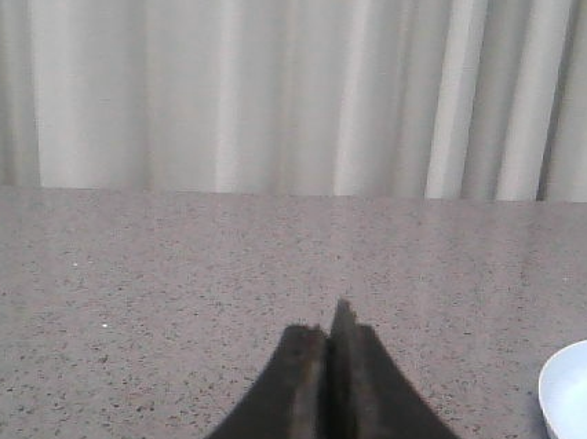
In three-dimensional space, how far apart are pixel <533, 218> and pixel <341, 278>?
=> 278 millimetres.
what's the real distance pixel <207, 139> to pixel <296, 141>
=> 97 millimetres.
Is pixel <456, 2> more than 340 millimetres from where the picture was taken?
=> Yep.
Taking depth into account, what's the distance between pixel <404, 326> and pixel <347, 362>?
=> 405 millimetres.
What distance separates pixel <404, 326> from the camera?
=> 492 millimetres.
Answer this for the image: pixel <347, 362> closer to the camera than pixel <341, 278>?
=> Yep.
